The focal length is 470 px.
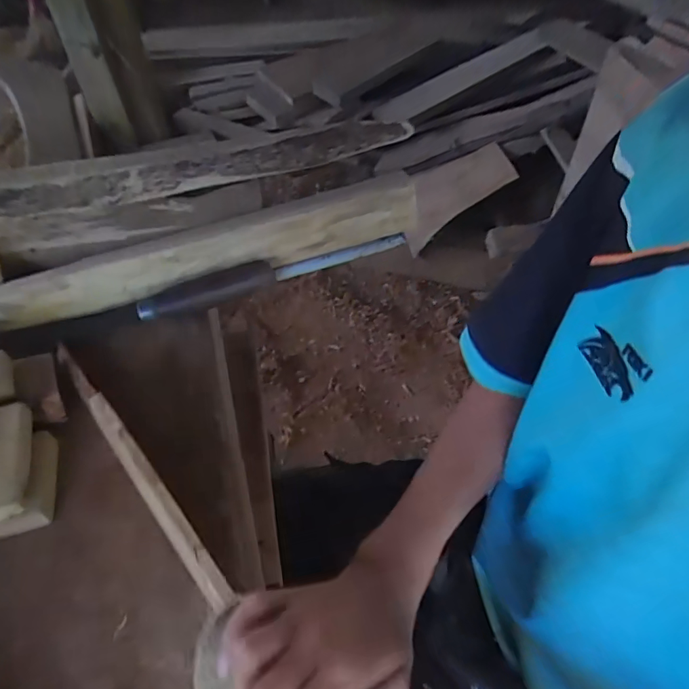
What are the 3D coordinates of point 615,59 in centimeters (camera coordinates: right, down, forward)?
(51.8, -54.5, 90.2)

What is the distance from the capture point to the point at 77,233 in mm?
478

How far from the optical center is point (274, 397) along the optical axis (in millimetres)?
1272

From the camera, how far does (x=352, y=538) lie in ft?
1.62

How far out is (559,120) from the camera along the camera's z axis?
146.2 cm

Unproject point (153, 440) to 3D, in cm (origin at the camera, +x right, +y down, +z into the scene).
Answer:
(-14.5, 7.3, 35.7)

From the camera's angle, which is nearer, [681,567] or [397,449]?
[681,567]

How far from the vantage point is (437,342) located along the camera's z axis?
4.433 ft

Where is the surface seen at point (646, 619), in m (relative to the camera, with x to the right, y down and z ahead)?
(0.141, 0.128, 0.219)

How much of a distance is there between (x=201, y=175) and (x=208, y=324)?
183 mm

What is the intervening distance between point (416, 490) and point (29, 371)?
1.050 ft

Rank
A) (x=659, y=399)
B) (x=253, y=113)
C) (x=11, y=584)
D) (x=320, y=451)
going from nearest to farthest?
(x=659, y=399) → (x=11, y=584) → (x=320, y=451) → (x=253, y=113)

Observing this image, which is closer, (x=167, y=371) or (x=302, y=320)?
(x=167, y=371)

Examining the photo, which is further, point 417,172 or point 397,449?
point 417,172

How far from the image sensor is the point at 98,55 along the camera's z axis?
6.241ft

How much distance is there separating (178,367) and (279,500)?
20.2cm

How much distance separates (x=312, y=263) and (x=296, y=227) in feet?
0.14

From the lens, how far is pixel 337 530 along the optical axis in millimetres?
503

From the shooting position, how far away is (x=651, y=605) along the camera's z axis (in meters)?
0.21

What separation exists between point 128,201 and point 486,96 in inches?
66.34

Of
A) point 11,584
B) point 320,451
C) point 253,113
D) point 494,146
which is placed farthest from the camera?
point 253,113

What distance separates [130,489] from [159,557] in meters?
0.06

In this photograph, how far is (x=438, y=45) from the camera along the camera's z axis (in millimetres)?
1886
